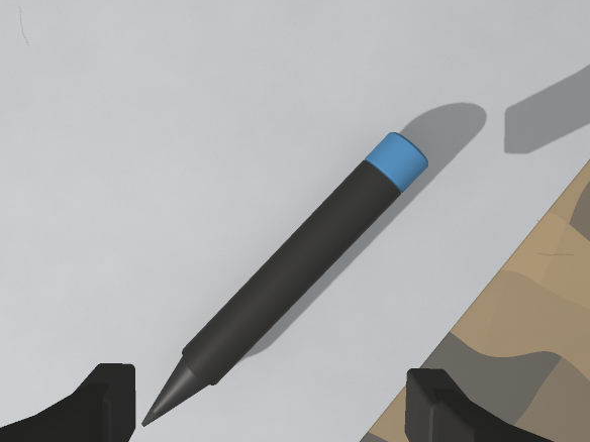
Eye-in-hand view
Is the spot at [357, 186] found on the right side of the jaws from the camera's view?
yep

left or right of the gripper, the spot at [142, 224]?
Looks like left.

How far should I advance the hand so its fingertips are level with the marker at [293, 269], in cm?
I'd say 5.9 centimetres.

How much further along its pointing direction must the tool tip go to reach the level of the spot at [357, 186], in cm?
Around 6.0 centimetres to go.

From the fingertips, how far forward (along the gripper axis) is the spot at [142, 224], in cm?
Close to 7.8 centimetres.

